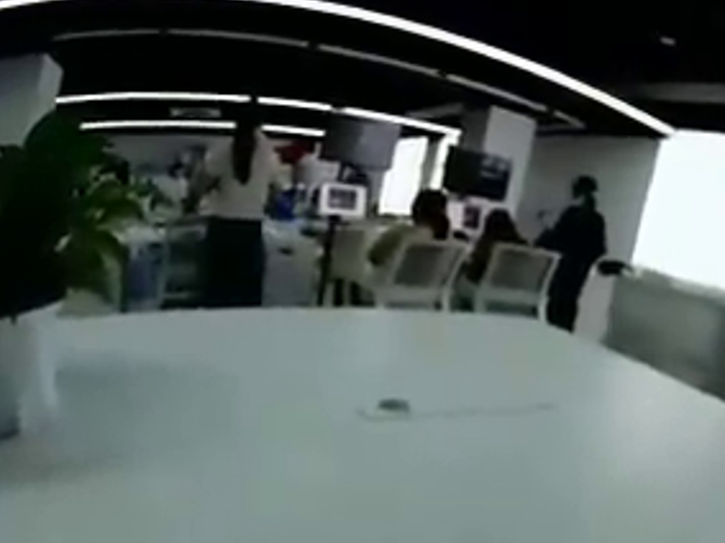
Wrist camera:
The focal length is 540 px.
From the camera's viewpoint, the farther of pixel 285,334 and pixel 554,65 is pixel 554,65.
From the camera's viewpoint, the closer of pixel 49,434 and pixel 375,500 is pixel 375,500.
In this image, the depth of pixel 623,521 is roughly 40.5 cm.
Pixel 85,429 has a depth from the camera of 51.4 cm.
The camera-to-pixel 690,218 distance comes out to 485.4 cm.
